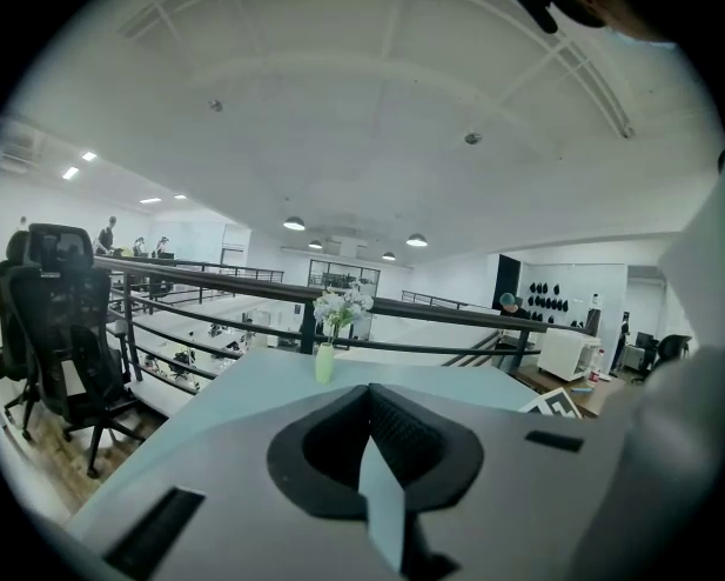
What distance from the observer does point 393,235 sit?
5.700 meters

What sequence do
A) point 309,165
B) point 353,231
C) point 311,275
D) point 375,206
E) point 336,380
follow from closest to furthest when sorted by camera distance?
point 336,380, point 309,165, point 375,206, point 353,231, point 311,275

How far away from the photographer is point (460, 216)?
367.0 centimetres

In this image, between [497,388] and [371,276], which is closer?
[497,388]

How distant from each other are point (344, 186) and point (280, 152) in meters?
1.523

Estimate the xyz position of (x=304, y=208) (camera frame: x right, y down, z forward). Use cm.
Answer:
(-163.5, -233.6, 469.6)

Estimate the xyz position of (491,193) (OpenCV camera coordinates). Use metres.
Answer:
(2.462, -1.874, 2.729)

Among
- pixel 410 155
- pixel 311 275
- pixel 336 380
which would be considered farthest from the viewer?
pixel 311 275

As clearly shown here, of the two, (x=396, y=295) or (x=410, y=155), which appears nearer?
(x=410, y=155)

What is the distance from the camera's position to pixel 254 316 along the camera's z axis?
255.77 inches

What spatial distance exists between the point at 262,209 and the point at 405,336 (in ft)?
16.201

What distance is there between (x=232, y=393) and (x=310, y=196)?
15.422 feet

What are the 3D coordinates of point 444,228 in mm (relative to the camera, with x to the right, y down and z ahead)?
(2124, -1610, 4247)

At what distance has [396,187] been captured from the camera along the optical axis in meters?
3.446

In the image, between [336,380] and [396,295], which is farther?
[396,295]

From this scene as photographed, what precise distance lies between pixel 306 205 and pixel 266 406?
5.117 m

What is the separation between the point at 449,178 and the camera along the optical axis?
9.212 feet

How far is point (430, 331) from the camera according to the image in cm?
236.4

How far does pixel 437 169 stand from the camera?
2703 mm

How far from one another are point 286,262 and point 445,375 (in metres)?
7.181

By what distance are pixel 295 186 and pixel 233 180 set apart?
1385 millimetres

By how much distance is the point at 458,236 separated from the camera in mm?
3821

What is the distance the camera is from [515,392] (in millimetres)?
522
